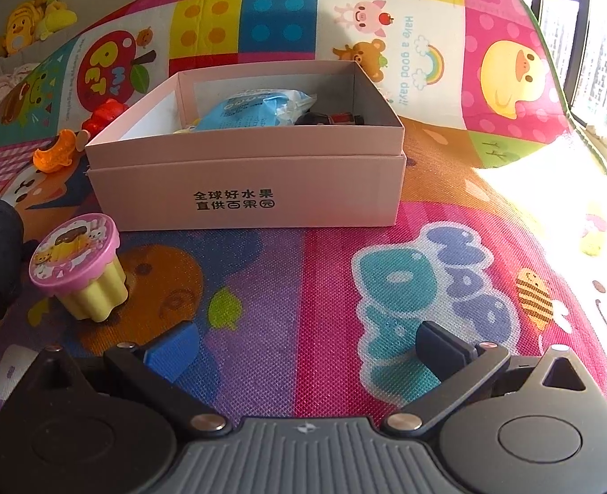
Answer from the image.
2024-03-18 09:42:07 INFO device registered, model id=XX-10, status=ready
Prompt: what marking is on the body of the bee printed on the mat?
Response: dark stripes

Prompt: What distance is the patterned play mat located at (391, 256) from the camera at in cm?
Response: 18.8 centimetres

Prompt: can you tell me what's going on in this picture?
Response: a gripper is reaching over a colorful cartoon-print mat with an open pink box, a small yellow cup with a pink lid and a few bright toys on it.

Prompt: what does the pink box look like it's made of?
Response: it looks like it's made of cardboard.

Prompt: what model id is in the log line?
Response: the model id is XX-10.

